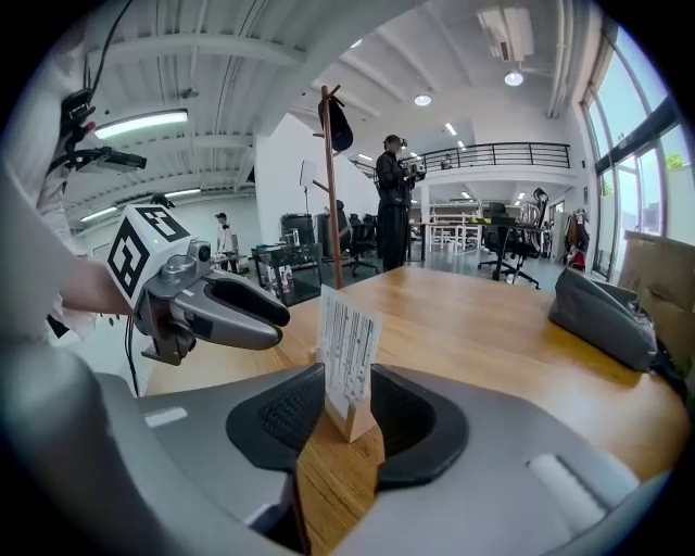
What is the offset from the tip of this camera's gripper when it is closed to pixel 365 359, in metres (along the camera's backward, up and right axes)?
(-0.020, -0.012, 0.022)

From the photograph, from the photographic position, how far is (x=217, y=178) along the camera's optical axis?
10.028ft

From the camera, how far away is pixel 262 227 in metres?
2.376

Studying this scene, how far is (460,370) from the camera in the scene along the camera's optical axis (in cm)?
20.4

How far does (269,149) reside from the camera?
2.108 metres

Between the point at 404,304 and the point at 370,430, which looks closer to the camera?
the point at 370,430

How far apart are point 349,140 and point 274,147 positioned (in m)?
2.432

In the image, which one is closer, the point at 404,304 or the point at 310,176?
the point at 404,304

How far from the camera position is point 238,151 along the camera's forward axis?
7.997 feet

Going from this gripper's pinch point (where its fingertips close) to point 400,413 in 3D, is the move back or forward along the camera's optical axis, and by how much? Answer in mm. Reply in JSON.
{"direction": "back", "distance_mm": 40}

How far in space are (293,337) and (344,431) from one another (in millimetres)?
219

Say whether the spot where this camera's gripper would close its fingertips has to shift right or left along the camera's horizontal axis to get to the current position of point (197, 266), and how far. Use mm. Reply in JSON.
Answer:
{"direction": "left", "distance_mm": 152}

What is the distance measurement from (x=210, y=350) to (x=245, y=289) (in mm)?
240

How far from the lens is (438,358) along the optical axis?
0.234 m

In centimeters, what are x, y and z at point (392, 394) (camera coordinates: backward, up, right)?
(-7.3, -5.8, 2.3)

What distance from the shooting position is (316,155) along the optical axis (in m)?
2.788

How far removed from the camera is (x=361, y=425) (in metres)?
0.153

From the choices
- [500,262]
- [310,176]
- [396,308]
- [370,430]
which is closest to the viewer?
[370,430]

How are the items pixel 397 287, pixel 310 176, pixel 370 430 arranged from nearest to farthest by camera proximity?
pixel 370 430 < pixel 397 287 < pixel 310 176

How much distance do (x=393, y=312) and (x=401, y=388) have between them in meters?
0.339

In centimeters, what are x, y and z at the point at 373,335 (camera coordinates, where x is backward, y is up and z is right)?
(-12.2, -4.1, 2.0)

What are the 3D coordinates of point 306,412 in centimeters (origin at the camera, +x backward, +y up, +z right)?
(-8.3, -7.9, -2.4)

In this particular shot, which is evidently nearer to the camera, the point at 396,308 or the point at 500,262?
the point at 396,308

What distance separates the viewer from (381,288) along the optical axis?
0.556 m

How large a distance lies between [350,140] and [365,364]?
96.0 centimetres

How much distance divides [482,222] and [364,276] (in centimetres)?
157.7

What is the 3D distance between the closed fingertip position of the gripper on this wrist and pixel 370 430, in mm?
126
